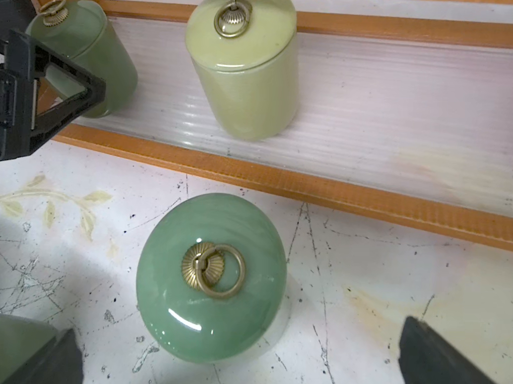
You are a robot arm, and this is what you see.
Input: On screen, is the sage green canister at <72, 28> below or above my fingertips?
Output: above
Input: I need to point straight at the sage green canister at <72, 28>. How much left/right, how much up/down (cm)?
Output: left 13.6 / up 5.3
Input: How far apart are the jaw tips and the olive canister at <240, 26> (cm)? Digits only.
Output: 17.6
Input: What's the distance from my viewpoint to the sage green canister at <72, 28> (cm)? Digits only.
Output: 27.0
